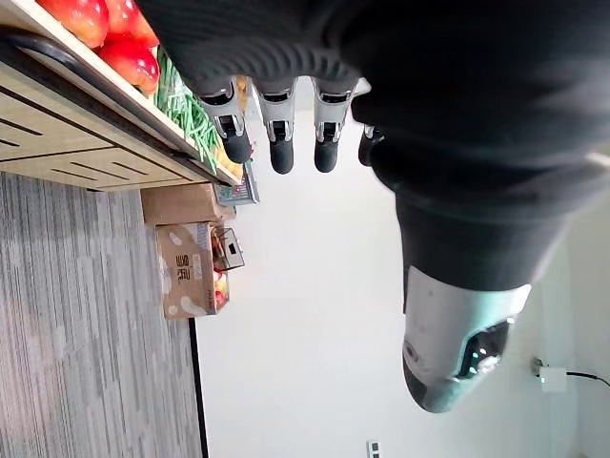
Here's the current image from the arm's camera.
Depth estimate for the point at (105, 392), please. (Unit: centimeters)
Approx. 105.0 centimeters.
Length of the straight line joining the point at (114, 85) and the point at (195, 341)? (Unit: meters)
Approx. 1.660 meters.
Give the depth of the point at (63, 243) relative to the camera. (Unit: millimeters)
Approx. 927 millimeters.
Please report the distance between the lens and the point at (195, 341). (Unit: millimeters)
Approx. 1725 millimeters.
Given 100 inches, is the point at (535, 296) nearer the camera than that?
Yes.
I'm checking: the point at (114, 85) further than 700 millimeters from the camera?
No.
